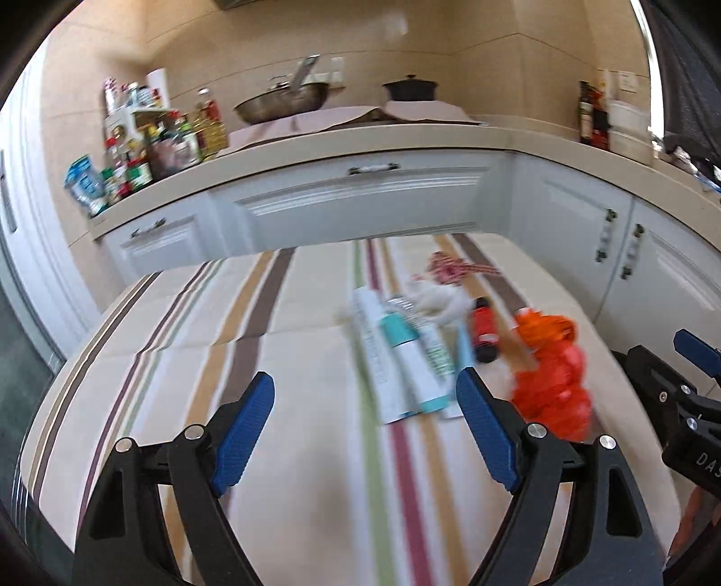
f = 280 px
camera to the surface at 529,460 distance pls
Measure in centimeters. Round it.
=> 6
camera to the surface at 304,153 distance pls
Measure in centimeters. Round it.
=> 53
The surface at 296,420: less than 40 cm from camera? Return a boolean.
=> true
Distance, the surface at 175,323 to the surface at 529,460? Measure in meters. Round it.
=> 0.40
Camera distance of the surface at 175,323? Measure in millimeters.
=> 315
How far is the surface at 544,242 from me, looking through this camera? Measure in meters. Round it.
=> 0.61
